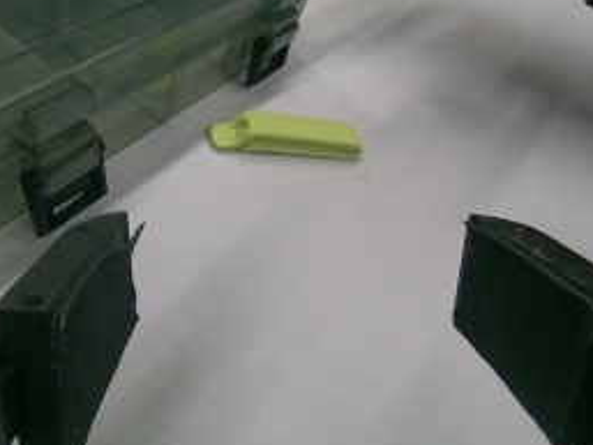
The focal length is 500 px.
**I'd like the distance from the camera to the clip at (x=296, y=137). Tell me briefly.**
0.201 m.

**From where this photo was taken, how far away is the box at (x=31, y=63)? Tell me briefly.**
About 0.126 m.

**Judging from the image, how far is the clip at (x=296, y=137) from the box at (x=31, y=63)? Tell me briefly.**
~0.103 m

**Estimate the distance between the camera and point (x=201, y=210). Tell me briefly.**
Roughly 0.177 m from the viewpoint.

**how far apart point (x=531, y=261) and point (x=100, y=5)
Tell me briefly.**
Just about 0.169 m.

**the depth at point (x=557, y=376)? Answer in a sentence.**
Its depth is about 0.079 m.

